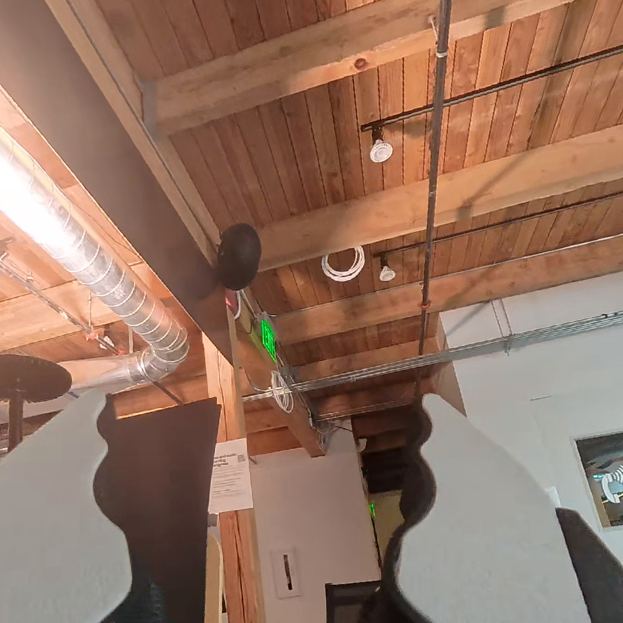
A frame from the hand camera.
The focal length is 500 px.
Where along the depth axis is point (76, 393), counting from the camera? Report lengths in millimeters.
about 3757 millimeters
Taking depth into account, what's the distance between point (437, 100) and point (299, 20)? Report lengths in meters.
about 0.738 meters
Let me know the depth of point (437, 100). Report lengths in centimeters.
about 263.8 centimeters
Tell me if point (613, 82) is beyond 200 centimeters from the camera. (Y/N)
Y
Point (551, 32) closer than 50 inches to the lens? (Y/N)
N
